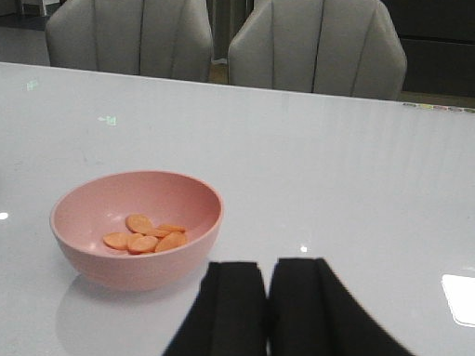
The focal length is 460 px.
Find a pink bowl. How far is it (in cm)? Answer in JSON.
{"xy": [95, 208], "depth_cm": 39.6}
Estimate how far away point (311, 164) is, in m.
0.609
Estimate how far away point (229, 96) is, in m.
0.851
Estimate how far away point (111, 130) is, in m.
0.663
